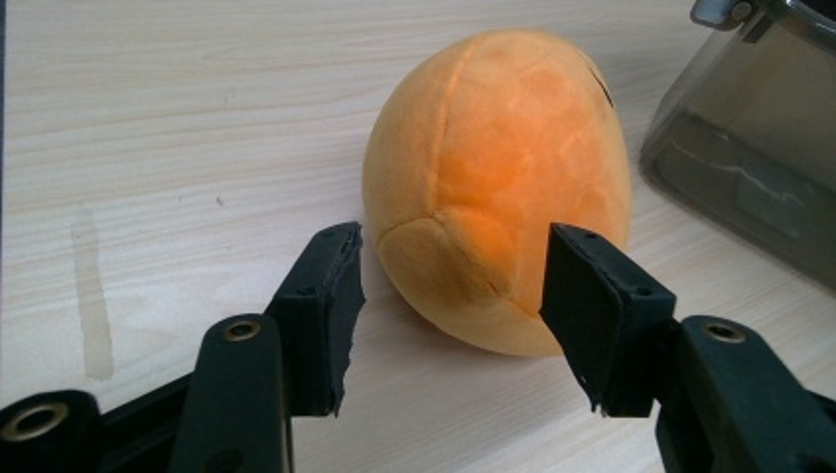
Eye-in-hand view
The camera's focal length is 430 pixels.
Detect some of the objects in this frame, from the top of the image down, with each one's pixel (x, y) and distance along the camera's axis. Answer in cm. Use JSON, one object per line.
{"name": "orange plush toy", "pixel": [495, 138], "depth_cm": 13.5}
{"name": "clear plastic container", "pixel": [811, 192], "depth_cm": 33.9}

